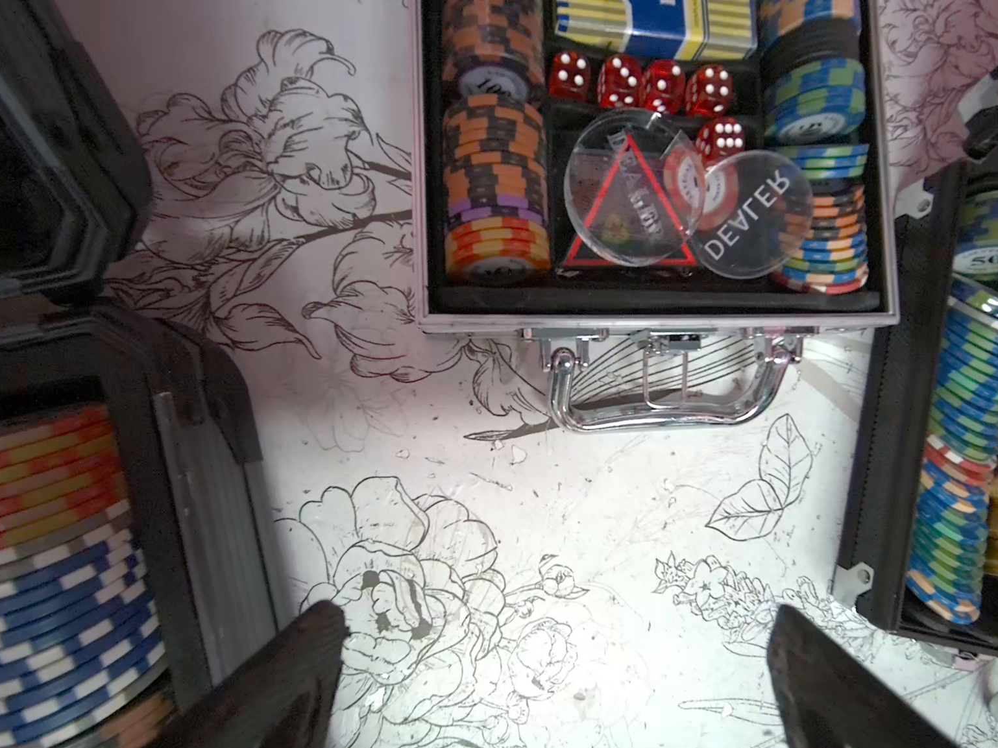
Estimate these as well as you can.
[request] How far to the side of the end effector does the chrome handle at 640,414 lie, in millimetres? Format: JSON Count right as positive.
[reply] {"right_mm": 36}
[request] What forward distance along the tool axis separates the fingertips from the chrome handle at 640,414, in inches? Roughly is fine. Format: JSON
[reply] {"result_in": 4}
